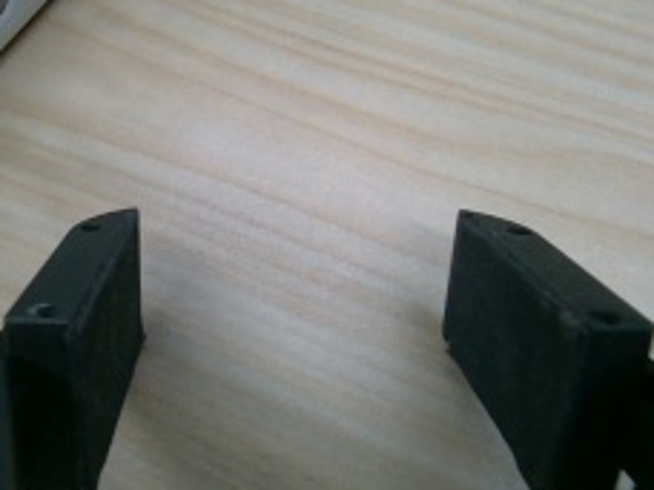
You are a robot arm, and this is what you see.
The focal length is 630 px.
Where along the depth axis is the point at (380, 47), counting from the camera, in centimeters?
Close to 14.3 centimeters.
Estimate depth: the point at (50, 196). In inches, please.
4.6 inches, roughly.
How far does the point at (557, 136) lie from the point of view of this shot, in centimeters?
13.7 centimeters or so.
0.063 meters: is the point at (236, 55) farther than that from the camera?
Yes.
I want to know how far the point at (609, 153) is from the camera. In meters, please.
Somewhere near 0.137 meters.
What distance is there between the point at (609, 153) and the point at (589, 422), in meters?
Roughly 0.081 meters in a straight line.
